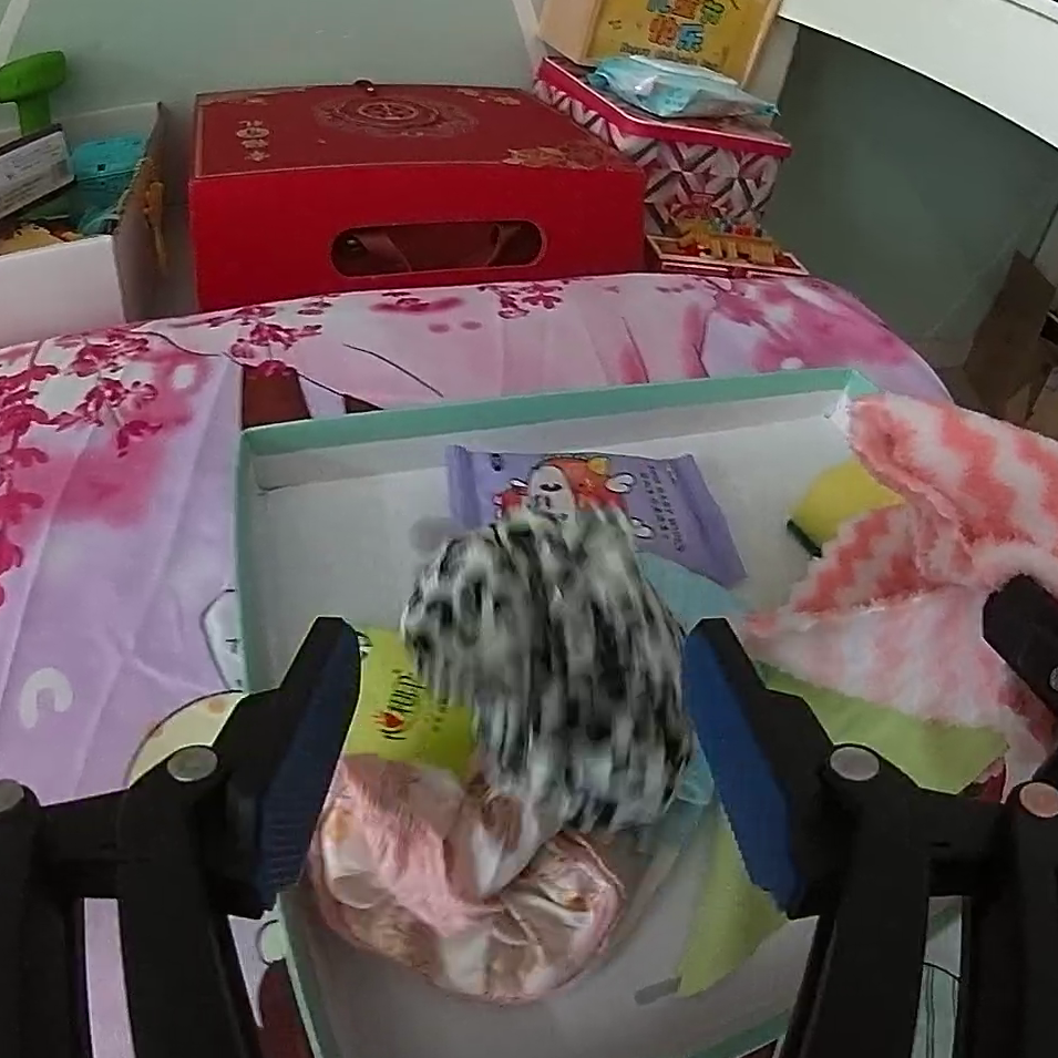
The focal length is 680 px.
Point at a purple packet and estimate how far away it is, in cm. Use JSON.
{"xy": [664, 493], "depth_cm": 25.2}
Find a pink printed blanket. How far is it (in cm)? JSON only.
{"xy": [996, 503], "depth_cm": 13.4}
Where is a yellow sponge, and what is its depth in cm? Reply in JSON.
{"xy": [842, 493], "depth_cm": 25.2}
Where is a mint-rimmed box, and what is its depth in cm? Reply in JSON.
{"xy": [343, 509], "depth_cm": 25.1}
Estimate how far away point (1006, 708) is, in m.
0.126
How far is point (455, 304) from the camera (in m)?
0.366
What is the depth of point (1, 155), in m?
0.320
